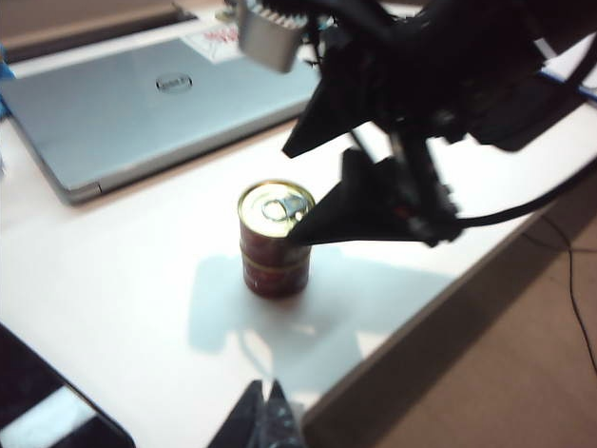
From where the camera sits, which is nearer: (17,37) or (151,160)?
(151,160)

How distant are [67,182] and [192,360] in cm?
20.0

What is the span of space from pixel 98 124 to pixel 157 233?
0.499 ft

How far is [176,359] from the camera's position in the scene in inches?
11.49

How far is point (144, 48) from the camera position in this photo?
56.0 centimetres

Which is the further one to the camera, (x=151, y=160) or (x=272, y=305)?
(x=151, y=160)

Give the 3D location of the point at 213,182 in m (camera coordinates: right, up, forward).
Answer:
(-0.082, 0.040, 0.418)

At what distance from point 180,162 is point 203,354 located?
21.1 cm

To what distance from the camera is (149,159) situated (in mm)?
407

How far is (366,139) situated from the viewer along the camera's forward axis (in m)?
0.479

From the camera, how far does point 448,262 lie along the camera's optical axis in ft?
1.179

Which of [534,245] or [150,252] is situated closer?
[150,252]

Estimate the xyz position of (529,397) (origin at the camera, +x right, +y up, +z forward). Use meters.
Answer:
(0.587, -0.441, 1.092)

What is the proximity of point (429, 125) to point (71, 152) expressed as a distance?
0.336m

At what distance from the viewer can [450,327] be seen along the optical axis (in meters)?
1.223

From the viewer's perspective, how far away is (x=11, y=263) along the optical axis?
0.341m

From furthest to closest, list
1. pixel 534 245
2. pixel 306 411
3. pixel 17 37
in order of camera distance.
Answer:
pixel 534 245, pixel 17 37, pixel 306 411

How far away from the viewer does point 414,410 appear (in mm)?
1056

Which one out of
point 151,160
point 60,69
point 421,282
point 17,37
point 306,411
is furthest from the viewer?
point 17,37

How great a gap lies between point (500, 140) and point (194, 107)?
0.342 meters

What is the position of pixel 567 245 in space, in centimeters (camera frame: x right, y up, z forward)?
(92.2, -7.5, 147.0)

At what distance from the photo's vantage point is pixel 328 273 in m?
0.346

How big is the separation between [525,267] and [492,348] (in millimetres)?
354
